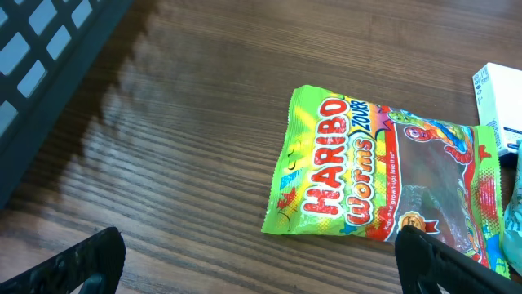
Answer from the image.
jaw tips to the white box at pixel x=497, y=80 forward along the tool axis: 0.19 metres.
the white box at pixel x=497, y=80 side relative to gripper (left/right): Right.
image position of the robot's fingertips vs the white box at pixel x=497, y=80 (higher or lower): Lower.
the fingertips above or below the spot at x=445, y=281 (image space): Above.
